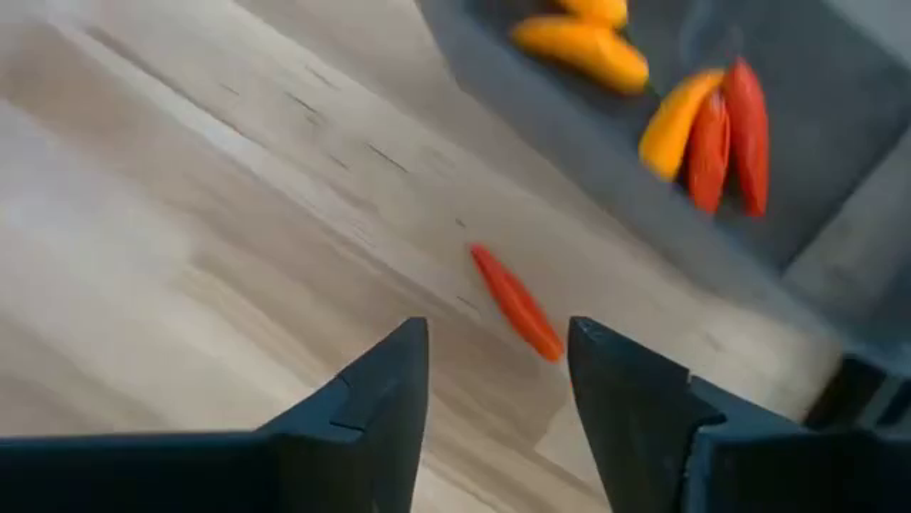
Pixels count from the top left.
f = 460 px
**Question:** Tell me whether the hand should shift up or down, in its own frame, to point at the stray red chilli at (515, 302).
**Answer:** down

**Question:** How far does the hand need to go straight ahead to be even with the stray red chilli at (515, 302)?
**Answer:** around 3.0 in

